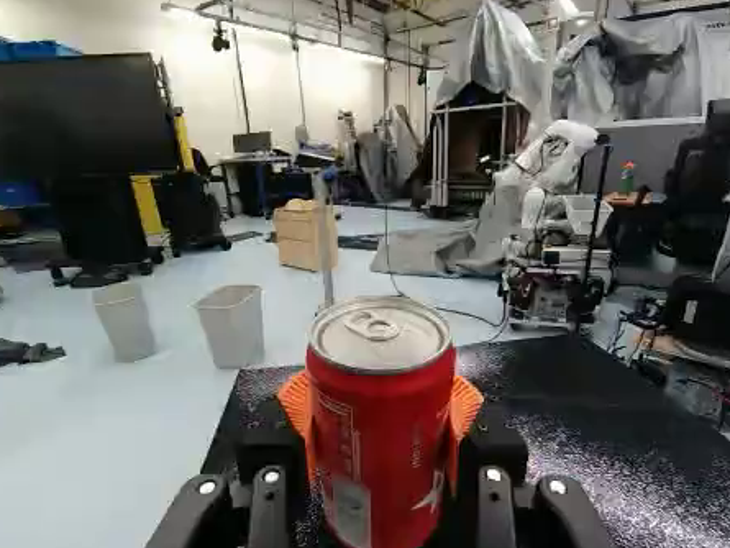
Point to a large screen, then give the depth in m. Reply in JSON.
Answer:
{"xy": [69, 115], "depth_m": 3.341}

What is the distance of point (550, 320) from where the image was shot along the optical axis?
7.481 feet

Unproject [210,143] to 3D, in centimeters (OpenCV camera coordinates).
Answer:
(-248.5, -207.7, 674.9)

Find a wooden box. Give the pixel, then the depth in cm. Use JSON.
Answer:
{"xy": [302, 237], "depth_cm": 369.8}

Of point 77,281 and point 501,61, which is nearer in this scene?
point 77,281

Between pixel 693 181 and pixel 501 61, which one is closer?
pixel 693 181

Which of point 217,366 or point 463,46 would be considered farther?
point 463,46

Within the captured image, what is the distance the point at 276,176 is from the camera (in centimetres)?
687.6

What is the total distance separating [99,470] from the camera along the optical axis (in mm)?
1435

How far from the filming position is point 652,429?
342 millimetres

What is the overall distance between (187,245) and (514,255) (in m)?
3.853

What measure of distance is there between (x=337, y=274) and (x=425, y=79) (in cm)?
609.3

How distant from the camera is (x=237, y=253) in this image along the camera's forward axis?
4.679 metres

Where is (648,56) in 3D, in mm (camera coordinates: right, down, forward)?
(2271, -1733, 3169)

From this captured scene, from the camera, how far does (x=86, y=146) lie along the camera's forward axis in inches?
134.31

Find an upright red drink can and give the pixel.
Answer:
(383, 435)

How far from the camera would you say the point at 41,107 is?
3.324 m

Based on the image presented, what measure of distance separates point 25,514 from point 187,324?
5.099 feet

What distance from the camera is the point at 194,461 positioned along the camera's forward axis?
144.4cm

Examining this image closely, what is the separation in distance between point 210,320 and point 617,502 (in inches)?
77.77
